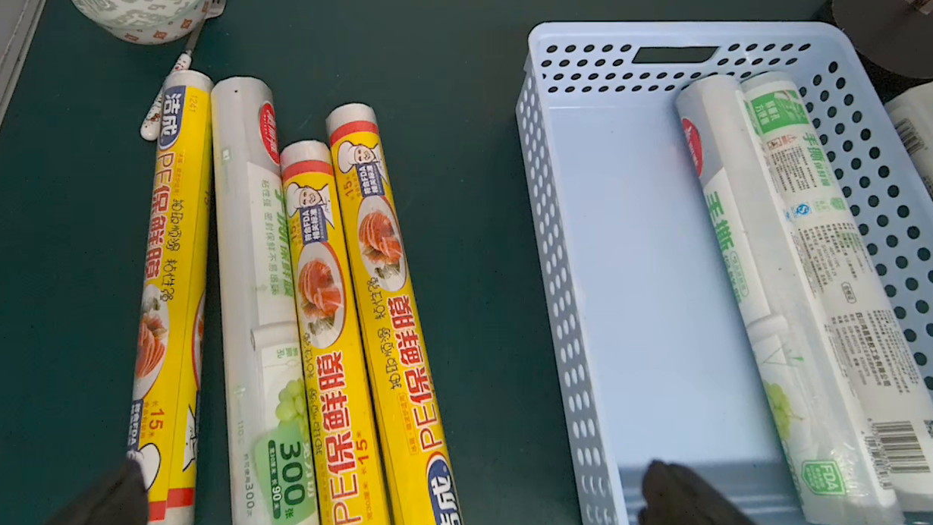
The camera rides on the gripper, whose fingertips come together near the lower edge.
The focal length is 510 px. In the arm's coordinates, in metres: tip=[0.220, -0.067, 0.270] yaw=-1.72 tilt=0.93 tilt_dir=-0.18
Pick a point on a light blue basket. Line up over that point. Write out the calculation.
Light blue basket: at (651, 277)
Spot straight below the gripper: (386, 480)
Gap right in the image ≈ 0.198 m
Gap up in the image ≈ 0.128 m
Image right, in the arm's axes = (cos(yaw), sin(yaw)) = (cos(-1.72), sin(-1.72)) = (-0.149, -0.989)
Image up, in the arm's axes = (-sin(yaw), cos(yaw)) = (0.989, -0.149)
Move = gap right × image right + gap up × image up = 0.198 × (-0.149, -0.989) + 0.128 × (0.989, -0.149) = (0.097, -0.215) m
Goal = tip + move = (0.220, -0.067) + (0.097, -0.215) = (0.317, -0.282) m
Distance to move = √(0.097² + (-0.215)²) = 0.236 m
Lined up to begin with (within 0.02 m)? 0.236 ≥ 0.02, so no
